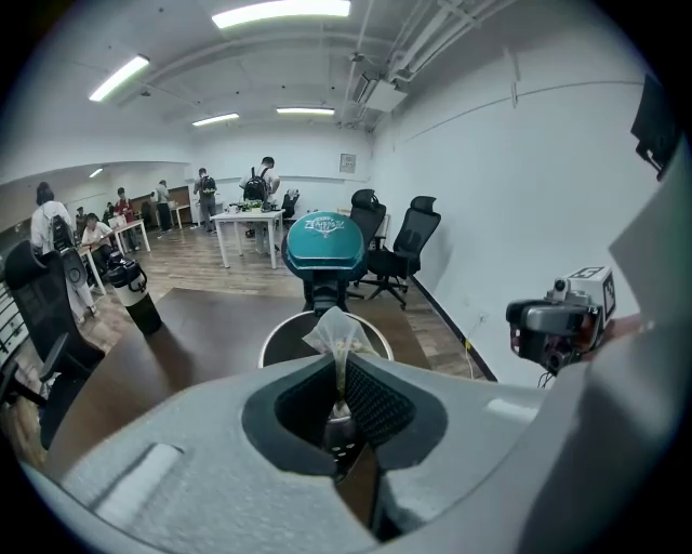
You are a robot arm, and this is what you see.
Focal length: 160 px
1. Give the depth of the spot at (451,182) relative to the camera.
about 1.47 m
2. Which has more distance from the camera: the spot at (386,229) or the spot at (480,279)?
the spot at (386,229)
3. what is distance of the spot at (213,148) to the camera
about 3.42 m
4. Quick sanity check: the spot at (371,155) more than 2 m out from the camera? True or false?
true
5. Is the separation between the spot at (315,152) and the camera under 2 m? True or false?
false
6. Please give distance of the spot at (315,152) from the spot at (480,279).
about 5.00 m
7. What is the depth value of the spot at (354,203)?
about 1.44 m
